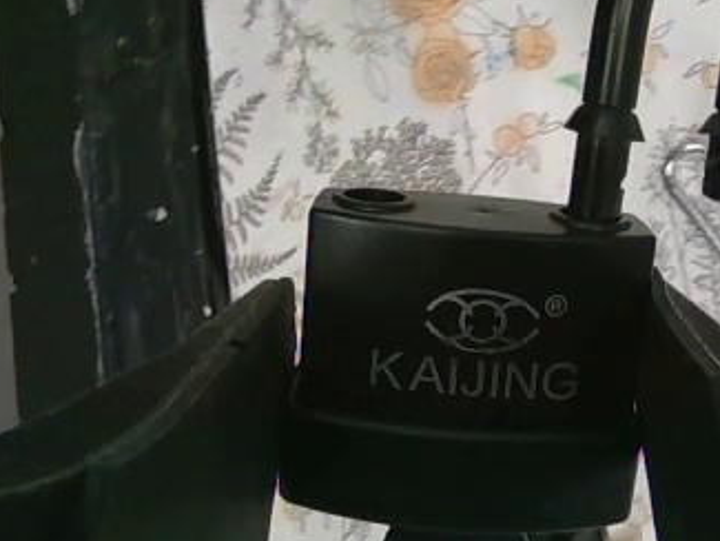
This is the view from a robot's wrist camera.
Tell me the distance from the viewpoint to pixel [100, 417]. No need to be exact. Write numbers in words. -> nine centimetres
Say the depth of pixel [408, 80]. No need to be exact. Write numbers in words. -> thirty-six centimetres
Please report the distance between the lens and pixel [590, 12]. No need to be exact. Write numbers in words. -> thirty-three centimetres
Camera distance of pixel [656, 320]? No need to be exact. Write numbers in words. -> twelve centimetres
Say whether pixel [315, 65] sits closer to the lens than pixel [446, 353] does. Write 1 for yes and 0 for no. -> 0
Give me the depth of pixel [530, 424]. No need to be exact. Write numbers in words. -> thirteen centimetres
